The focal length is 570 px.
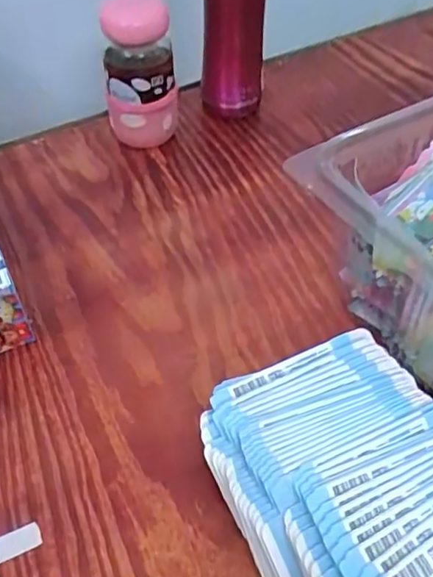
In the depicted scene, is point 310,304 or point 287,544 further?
point 310,304

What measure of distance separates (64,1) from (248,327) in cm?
37.4

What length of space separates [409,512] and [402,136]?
10.69 inches

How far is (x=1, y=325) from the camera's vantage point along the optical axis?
1.441 feet

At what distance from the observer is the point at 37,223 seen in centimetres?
58.3

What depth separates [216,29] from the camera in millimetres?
634

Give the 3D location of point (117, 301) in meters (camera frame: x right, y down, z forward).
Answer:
(-0.085, 0.013, 0.492)

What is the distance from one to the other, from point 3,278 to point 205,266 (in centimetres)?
18.5

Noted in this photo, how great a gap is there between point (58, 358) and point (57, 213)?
19.1 centimetres

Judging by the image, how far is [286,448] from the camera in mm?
356

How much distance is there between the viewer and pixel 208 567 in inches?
13.33

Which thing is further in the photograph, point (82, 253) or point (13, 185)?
point (13, 185)

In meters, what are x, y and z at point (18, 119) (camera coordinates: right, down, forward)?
(-0.342, -0.285, 1.025)

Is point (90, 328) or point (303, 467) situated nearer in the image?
point (303, 467)

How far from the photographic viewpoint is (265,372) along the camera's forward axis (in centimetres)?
40.3

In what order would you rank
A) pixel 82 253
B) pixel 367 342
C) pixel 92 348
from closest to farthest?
pixel 367 342 → pixel 92 348 → pixel 82 253

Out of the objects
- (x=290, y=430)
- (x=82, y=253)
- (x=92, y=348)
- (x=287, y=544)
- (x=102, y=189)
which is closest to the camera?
(x=287, y=544)

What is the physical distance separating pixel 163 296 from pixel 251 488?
0.728ft

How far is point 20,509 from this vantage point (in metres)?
0.365

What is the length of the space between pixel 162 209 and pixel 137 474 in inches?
11.31

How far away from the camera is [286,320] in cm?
48.9

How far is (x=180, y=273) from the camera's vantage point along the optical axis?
52.7cm

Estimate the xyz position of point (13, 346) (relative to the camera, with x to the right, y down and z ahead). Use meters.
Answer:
(-0.167, 0.048, 0.460)
